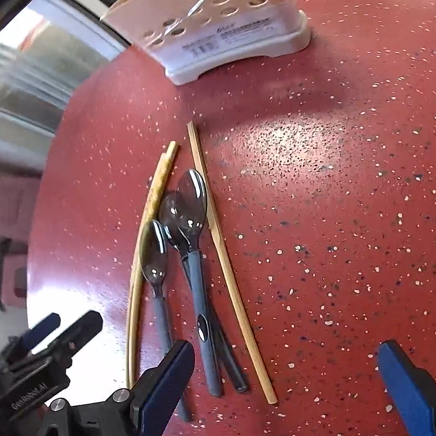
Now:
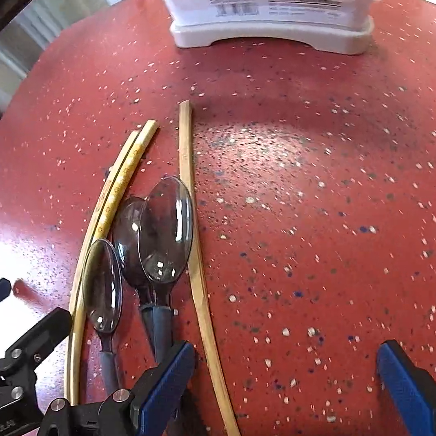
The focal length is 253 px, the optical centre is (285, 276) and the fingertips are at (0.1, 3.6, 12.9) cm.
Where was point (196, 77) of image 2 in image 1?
[194, 104]
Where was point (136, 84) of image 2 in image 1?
[154, 119]
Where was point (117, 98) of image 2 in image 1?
[143, 132]
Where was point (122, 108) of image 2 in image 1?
[149, 138]
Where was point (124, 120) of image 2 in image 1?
[152, 146]
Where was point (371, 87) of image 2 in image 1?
[318, 69]
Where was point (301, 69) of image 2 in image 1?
[264, 75]
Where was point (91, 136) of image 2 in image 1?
[131, 162]
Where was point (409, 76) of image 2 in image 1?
[349, 50]
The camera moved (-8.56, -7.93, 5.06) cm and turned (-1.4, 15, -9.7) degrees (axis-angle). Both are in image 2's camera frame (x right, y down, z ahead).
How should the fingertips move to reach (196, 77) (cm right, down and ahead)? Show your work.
Same point in image 1: (194, 104)
Lens distortion: too large to triangulate
Depth ≈ 11.0 cm
Right of the camera ≈ -5.4 cm
Down from the camera ≈ -12.1 cm
From the fingertips = (right, down, depth) - fingertips = (-5.4, -12.1, 11.0) - (0.1, 3.6, 12.9) = (-5.5, -15.7, -1.9) cm
Between the fingers? no
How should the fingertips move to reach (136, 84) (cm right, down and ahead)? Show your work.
Same point in image 1: (154, 119)
Lens distortion: too large to triangulate
Depth ≈ 11.1 cm
Right of the camera ≈ -10.2 cm
Down from the camera ≈ -13.1 cm
From the fingertips = (right, down, depth) - fingertips = (-10.2, -13.1, 11.1) - (0.1, 3.6, 12.9) = (-10.3, -16.7, -1.8) cm
Between the fingers? no
